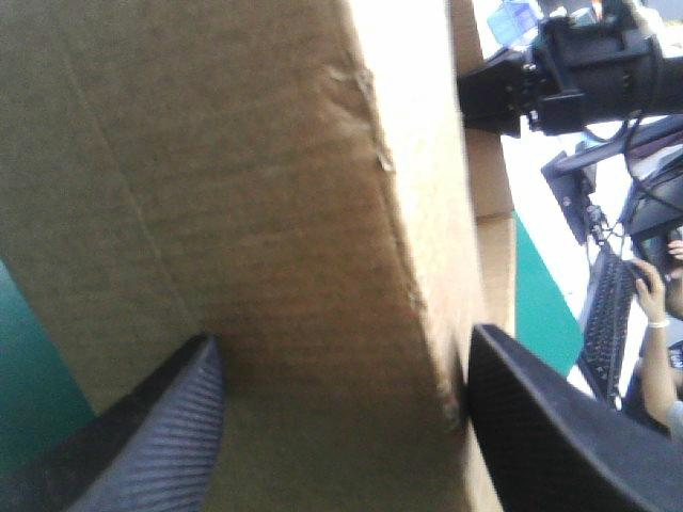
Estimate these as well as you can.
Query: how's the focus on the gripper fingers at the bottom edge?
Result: Soft and blurry
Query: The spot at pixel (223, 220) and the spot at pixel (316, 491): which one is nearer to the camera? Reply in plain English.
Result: The spot at pixel (223, 220) is closer.
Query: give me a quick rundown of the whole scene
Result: A brown cardboard box fills most of the view, with two dark gripper fingers at the bottom edge and a green surface beneath. At the upper right there's black robotic hardware with cables. Further back on the right, a person's arm and hands are near a black keyboard on a white surface.
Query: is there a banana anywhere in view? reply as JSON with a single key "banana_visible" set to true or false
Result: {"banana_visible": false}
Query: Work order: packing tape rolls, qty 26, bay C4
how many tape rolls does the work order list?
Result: The work order lists 26 rolls of packing tape.
